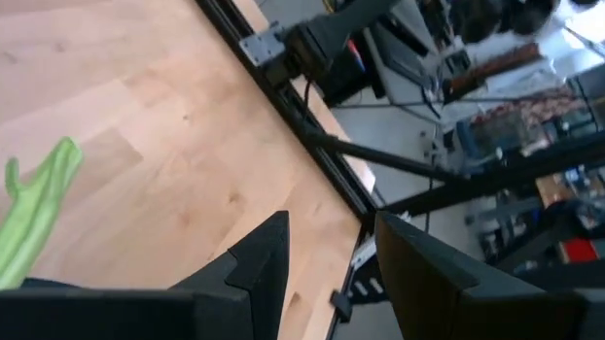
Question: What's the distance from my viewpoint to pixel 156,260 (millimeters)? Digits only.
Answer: 337

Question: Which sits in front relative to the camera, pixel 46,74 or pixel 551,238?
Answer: pixel 46,74

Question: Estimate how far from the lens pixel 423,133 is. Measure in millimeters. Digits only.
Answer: 4587

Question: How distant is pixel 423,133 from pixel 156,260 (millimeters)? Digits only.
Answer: 4706

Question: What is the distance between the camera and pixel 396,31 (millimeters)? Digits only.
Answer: 1171

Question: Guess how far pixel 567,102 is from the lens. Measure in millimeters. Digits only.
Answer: 4413

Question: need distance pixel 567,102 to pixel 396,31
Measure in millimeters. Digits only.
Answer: 4710

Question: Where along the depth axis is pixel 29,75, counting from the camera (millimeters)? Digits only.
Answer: 312

